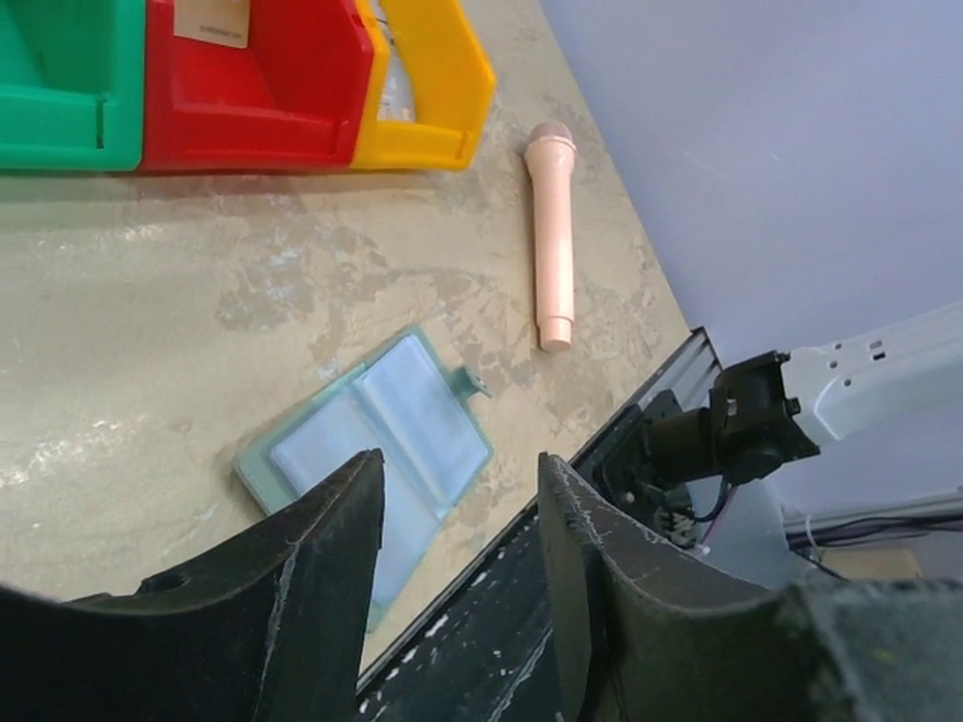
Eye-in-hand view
Tell me the sideways offset of the tan credit card near (226, 26) relative to the end effector. Round it. Spell it out. Fourteen centimetres to the left.
Question for the scene: gripper goes 60 centimetres ahead in its facing direction — is the tan credit card near (226, 26) still beyond it? No.
